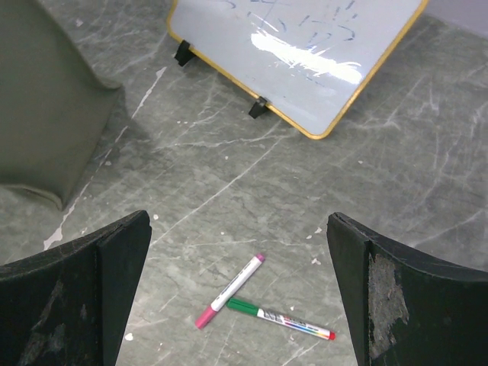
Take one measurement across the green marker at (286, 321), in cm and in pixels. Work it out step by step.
Physical size ≈ 14.1 cm
Edge pixels: (228, 302), (335, 337)
Size in pixels = sqrt((335 - 228)^2 + (337 - 302)^2) = 113 px
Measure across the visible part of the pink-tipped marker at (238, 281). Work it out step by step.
Physical size ≈ 12.3 cm
Edge pixels: (197, 327), (262, 255)
Size in pixels = sqrt((262 - 197)^2 + (327 - 255)^2) = 97 px
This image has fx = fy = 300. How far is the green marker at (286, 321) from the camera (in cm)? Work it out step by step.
Depth = focal length * physical size / size in pixels = 300 * 14.1 / 113 = 37.4 cm
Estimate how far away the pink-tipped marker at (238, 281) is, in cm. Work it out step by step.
Depth = focal length * physical size / size in pixels = 300 * 12.3 / 97 = 38.0 cm
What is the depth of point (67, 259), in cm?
8.1
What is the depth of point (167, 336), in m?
0.389
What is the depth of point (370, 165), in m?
0.424
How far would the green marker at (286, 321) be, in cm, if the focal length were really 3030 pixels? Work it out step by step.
Depth = focal length * physical size / size in pixels = 3030 * 14.1 / 113 = 378.1 cm
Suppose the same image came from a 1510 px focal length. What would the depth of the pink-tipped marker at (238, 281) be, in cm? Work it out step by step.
Depth = focal length * physical size / size in pixels = 1510 * 12.3 / 97 = 191.5 cm
